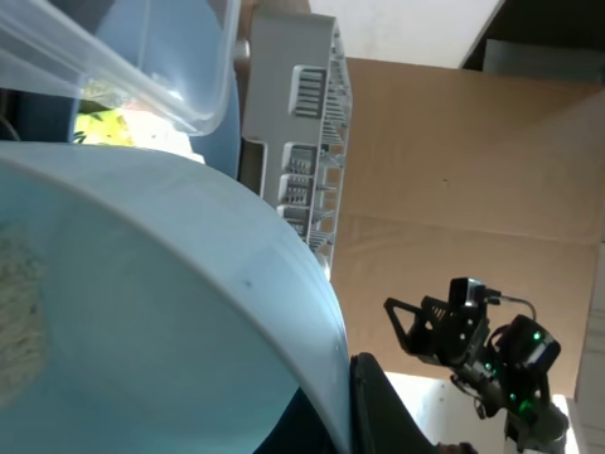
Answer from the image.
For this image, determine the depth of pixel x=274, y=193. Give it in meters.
0.520
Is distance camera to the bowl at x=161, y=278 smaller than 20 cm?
yes
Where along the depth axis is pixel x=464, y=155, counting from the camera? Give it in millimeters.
1031
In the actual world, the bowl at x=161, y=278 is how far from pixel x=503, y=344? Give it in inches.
21.2
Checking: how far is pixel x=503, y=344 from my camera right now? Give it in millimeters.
537
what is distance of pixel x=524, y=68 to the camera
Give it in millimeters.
1010
